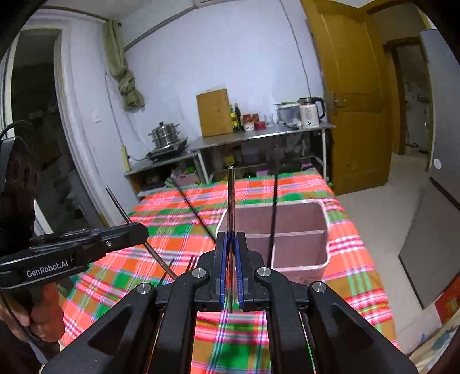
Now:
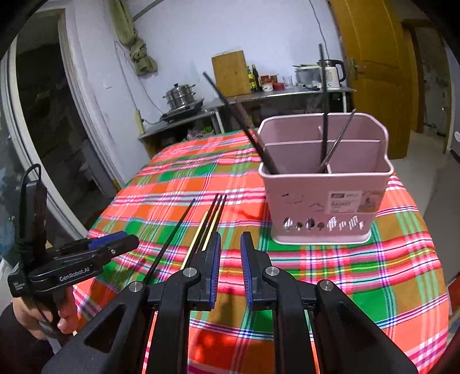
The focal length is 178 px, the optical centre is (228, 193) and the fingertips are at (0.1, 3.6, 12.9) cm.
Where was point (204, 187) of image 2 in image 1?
[182, 248]
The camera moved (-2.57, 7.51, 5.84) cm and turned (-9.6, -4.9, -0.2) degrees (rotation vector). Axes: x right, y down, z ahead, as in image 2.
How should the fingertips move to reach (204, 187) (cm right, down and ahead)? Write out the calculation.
Same point in image 1: (182, 248)
Lens distortion: too large to triangulate
Estimated depth ≈ 38.0 cm
Right of the camera ≈ -5.0 cm
Down from the camera ≈ -1.1 cm
From the fingertips = (right, down, depth) − fingertips = (-5.0, -1.1, 38.0) − (0.1, 3.6, 12.9) = (-5.1, -4.7, 25.1) cm
Would the fingertips close on that exact spot? no
